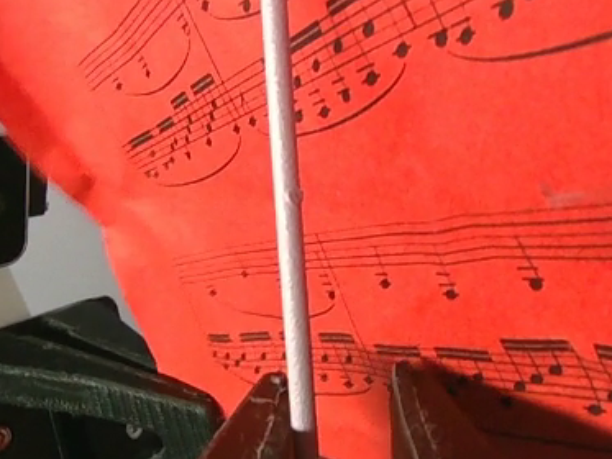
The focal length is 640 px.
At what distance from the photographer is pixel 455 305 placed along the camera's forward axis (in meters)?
0.081

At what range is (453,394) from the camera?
0.294 ft

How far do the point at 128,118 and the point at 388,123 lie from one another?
0.070 m

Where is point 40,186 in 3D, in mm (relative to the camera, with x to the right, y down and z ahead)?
(-85, -14, 209)

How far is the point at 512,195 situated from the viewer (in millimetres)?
65

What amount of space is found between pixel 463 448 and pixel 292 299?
0.082ft

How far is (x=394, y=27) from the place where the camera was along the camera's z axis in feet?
0.229

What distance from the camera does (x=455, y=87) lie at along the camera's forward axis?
0.209ft

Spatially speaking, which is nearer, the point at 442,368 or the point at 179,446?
the point at 442,368

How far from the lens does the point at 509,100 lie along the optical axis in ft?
0.200

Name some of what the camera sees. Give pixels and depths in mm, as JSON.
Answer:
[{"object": "rod", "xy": [284, 118], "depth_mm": 76}]

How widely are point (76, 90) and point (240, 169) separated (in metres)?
0.049

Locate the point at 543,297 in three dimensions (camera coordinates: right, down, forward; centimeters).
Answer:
(2.6, 0.7, 6.9)

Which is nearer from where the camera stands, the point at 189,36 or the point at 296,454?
the point at 296,454

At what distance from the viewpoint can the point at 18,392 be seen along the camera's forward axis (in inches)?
6.39

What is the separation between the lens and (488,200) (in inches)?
2.65

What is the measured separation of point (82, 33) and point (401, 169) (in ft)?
0.258

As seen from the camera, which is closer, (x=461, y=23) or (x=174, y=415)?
(x=461, y=23)
